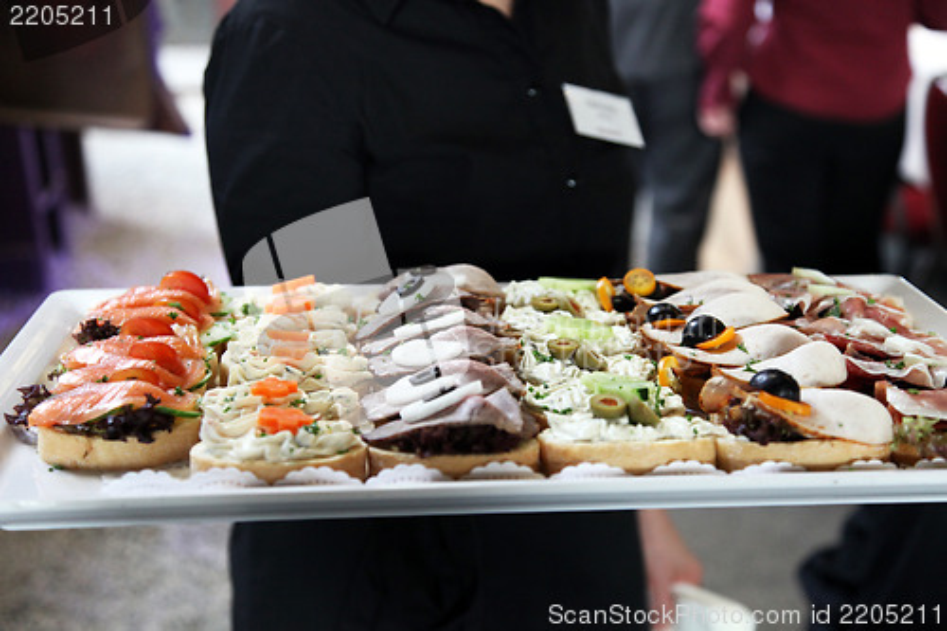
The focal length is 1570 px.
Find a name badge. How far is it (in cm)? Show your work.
Location: (603, 116)
Endpoints: (563, 91), (643, 139)
Span in the image = sqrt((643 - 563)**2 + (139 - 91)**2) = 93 px
Real span ~ 8.5 cm
Depth = focal length * real span / span in the image = 1570 * 8.5 / 93 = 143.5 cm
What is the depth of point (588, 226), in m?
1.446
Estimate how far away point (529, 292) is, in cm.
132.5
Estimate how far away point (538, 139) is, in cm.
139.1
